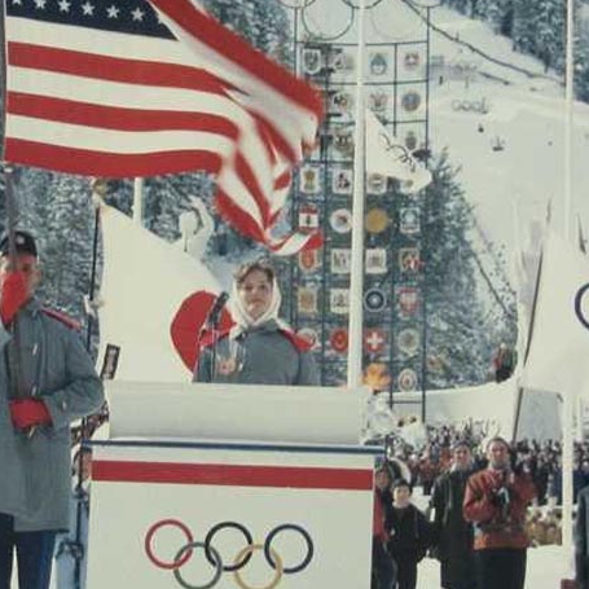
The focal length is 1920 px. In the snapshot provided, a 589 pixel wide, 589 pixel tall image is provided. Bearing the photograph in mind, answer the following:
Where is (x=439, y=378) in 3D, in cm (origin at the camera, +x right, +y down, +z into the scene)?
(596, 346, 7914)

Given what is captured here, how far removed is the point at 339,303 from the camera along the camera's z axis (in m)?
42.9

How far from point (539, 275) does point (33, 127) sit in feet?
22.8

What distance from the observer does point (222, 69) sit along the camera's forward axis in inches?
311

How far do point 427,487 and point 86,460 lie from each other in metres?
23.8

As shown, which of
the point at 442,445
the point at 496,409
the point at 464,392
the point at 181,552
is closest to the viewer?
the point at 181,552

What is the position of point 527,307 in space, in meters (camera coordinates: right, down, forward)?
(2.10, 0.12, 17.36)

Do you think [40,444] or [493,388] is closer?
[40,444]

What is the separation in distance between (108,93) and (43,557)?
6.27ft

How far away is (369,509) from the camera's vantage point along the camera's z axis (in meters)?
6.29

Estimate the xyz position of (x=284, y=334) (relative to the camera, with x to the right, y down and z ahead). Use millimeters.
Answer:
(-39, 152, 7266)

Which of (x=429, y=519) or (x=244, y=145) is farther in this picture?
(x=429, y=519)

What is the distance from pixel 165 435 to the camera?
636cm

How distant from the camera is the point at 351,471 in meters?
6.30

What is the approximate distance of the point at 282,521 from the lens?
6285 millimetres

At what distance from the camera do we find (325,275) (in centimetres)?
4617

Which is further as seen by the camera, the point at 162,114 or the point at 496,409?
the point at 496,409

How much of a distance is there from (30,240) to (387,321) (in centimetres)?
6201

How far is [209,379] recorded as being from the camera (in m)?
7.32

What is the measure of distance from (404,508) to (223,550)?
882cm

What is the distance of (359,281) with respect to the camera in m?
22.5

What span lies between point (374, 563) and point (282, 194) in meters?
6.58

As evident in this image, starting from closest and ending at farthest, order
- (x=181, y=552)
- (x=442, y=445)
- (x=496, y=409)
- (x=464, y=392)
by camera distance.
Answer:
1. (x=181, y=552)
2. (x=496, y=409)
3. (x=464, y=392)
4. (x=442, y=445)
